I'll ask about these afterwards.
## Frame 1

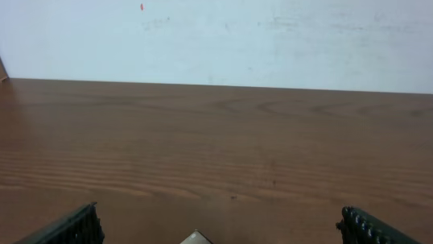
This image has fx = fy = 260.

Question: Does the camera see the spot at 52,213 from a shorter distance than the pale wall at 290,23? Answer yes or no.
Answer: Yes.

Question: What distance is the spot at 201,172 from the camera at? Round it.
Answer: 36 centimeters.

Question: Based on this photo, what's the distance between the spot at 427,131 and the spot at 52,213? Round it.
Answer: 59 centimeters.

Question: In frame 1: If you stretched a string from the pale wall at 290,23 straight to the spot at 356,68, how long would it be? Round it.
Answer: 18 centimeters.

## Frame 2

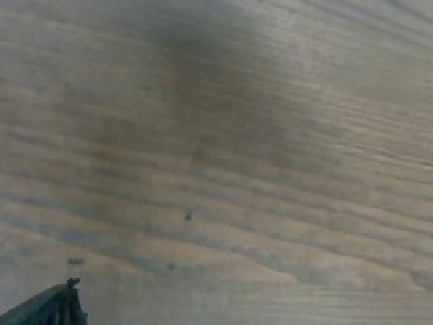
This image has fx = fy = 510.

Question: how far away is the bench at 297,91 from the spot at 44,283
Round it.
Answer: 19 centimeters.

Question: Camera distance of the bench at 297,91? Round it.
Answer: 35 centimeters.

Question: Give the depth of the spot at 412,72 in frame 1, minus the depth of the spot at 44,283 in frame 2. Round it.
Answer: 29 centimeters.

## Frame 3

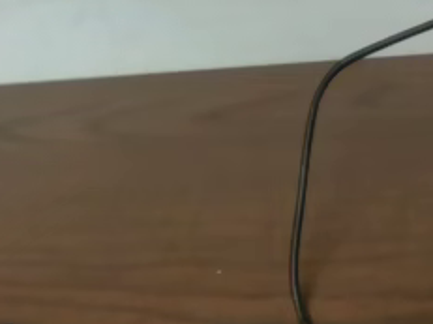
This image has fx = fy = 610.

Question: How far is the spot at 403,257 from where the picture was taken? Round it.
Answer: 35 centimeters.

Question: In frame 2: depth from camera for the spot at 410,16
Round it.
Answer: 39 centimeters.

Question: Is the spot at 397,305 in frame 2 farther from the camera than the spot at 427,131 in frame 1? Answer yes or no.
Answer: No.

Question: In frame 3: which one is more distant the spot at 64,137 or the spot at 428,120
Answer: The spot at 64,137.

